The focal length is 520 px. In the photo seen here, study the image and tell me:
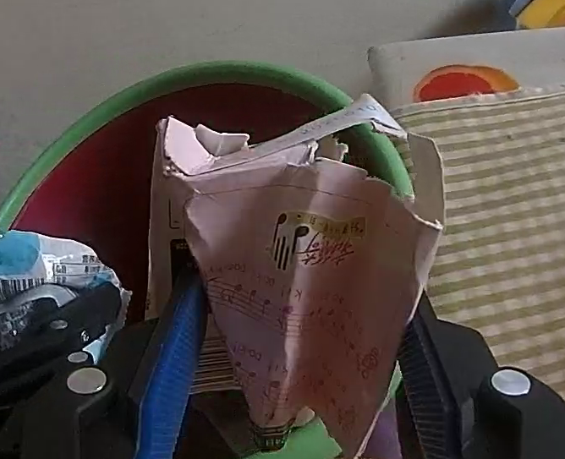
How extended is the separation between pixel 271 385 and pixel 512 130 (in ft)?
0.74

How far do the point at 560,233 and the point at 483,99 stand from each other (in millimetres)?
96

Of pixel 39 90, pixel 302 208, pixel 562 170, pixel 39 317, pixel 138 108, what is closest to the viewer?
pixel 302 208

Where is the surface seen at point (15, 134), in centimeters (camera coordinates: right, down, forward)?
(-28.5, -9.3, 49.6)

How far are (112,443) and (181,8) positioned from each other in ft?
1.62

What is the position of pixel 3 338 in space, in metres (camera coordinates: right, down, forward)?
(-0.106, 0.045, 0.176)

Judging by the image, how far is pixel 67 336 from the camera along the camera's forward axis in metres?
0.17

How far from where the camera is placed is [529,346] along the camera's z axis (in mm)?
219

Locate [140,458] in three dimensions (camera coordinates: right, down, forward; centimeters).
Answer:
(-2.1, 3.5, 7.0)

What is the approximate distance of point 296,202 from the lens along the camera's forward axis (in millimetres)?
103

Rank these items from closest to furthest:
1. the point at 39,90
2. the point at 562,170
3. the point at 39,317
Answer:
the point at 39,317 < the point at 562,170 < the point at 39,90

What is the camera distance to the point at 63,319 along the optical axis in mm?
185

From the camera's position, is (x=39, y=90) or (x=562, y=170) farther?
(x=39, y=90)

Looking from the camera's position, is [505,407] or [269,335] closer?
[505,407]

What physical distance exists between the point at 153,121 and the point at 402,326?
259 mm

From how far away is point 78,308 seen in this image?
7.66 inches

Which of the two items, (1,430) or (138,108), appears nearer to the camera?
(1,430)

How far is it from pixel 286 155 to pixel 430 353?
0.05 metres

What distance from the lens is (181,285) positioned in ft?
0.36

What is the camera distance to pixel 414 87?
30.1 cm

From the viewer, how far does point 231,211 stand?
106 millimetres

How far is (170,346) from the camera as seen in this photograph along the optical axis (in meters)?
0.09

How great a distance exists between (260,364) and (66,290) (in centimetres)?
11.3
